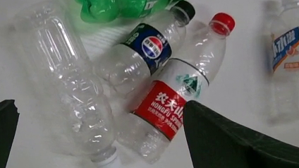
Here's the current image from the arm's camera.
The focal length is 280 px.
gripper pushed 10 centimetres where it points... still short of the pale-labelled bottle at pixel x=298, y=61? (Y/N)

Y

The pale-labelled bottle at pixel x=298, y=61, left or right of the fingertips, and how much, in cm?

28 centimetres to the right

